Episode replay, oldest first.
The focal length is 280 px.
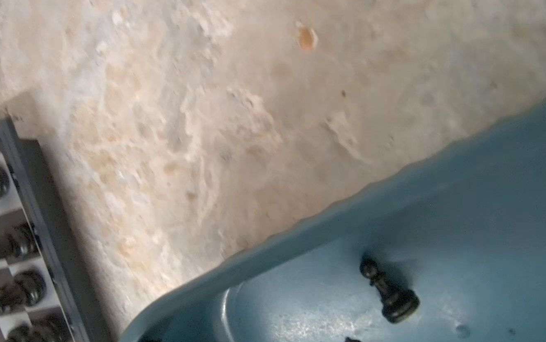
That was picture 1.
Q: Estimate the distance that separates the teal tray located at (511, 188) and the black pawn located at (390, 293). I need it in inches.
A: 2.3 inches
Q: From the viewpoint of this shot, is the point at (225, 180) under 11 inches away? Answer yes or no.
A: Yes
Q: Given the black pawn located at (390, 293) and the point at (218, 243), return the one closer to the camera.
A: The black pawn located at (390, 293)
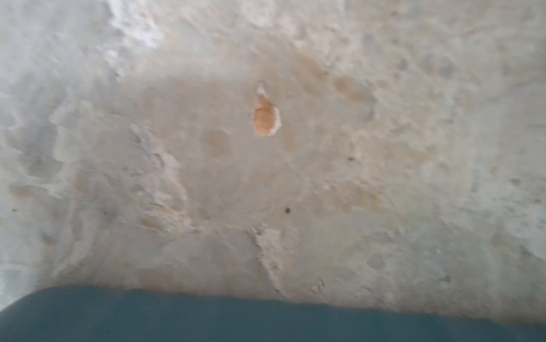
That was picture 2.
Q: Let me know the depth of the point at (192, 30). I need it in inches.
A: 2.9 inches
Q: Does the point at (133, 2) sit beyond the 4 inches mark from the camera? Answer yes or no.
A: No
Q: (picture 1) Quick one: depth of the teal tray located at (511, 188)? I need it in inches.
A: 4.3 inches
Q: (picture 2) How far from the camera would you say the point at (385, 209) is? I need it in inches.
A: 3.3 inches
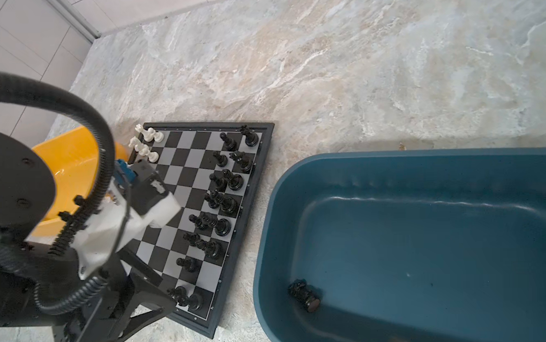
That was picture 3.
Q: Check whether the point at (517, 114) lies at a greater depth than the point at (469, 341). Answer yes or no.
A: Yes
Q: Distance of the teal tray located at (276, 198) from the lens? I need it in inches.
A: 10.7 inches
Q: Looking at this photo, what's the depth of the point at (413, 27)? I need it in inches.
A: 14.7 inches
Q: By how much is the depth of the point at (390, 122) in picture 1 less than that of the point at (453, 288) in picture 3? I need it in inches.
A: 4.7 inches
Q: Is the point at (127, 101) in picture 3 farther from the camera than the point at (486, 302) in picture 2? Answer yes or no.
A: Yes
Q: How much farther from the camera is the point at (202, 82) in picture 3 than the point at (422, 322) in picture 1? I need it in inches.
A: 14.6 inches
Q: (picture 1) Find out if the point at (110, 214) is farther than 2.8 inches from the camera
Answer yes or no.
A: Yes
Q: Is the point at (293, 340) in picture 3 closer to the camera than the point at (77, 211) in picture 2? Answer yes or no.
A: No
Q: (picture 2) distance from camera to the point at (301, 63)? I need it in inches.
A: 3.0 inches
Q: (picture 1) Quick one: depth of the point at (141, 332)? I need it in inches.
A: 3.0 inches
